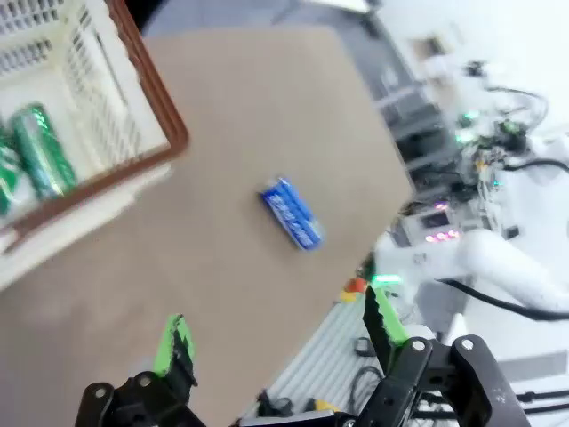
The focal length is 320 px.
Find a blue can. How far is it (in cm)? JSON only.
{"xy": [292, 213], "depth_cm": 54.7}
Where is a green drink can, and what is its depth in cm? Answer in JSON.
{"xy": [41, 147], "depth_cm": 27.6}
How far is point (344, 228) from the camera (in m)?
0.68
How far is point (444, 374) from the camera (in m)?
0.10
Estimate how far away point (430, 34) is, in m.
3.00
